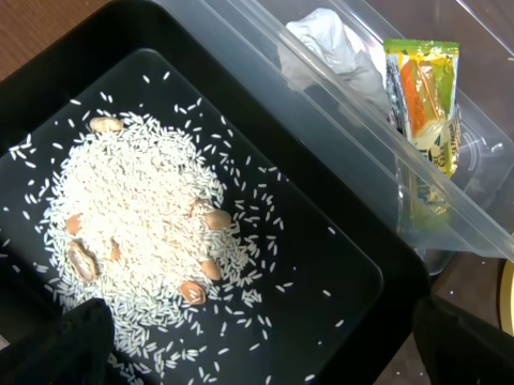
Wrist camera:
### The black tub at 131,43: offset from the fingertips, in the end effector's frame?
3.5 inches to the left, 2.4 inches up, 7.4 inches forward

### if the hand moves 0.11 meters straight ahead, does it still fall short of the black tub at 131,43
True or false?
true

